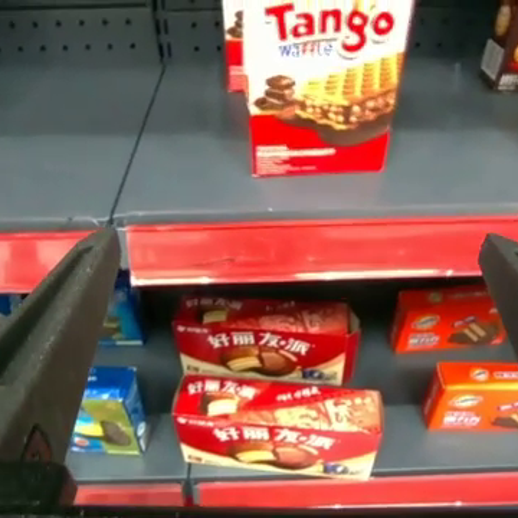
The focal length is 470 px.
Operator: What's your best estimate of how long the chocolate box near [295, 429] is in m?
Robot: 0.227 meters
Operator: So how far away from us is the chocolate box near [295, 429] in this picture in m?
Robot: 0.506 meters
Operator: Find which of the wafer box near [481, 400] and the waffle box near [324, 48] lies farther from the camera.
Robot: the wafer box
